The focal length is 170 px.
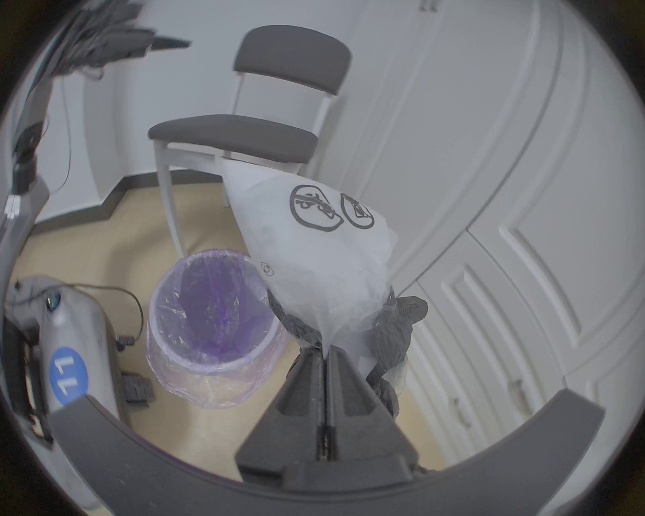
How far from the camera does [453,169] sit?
310 mm

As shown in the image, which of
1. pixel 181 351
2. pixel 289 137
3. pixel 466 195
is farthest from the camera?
pixel 289 137

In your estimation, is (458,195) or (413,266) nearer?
(458,195)

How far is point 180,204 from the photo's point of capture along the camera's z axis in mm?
689

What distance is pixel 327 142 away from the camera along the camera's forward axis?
700mm

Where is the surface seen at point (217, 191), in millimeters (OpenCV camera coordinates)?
(-592, -375, 851)

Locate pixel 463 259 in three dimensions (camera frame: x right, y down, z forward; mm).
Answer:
(313, 3, 321)

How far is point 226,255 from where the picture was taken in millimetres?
325

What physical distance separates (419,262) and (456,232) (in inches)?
4.89

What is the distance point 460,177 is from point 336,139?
52.8 cm

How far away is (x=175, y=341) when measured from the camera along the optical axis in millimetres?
202

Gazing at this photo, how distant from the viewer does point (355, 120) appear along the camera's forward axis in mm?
536

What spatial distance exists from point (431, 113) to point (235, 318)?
2.248 feet

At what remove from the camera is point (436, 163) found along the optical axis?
34.2cm

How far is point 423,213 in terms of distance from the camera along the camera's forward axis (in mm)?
396

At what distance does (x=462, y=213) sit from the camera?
31.3 cm

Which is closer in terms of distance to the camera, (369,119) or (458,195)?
(458,195)

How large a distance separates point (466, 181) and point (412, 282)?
287 millimetres

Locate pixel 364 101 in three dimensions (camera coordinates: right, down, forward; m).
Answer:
(0.149, -0.556, 0.479)

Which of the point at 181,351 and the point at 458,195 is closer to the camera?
the point at 181,351

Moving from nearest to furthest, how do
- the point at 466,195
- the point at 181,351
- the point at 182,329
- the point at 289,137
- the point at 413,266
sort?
the point at 181,351
the point at 182,329
the point at 466,195
the point at 289,137
the point at 413,266

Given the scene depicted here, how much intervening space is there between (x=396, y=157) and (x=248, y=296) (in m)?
0.521

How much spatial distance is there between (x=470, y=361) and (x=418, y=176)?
480mm
